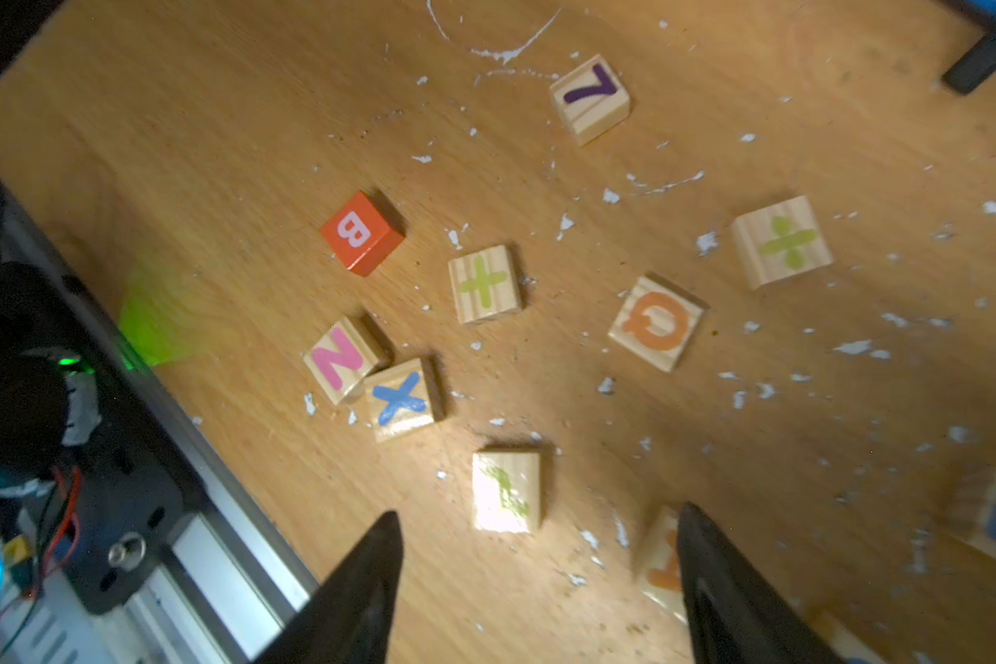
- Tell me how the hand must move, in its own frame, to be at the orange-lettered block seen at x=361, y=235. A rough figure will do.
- 8 cm to the left, 2 cm up and 13 cm forward
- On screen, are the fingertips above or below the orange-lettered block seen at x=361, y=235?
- below
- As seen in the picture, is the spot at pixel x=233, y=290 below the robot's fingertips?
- no
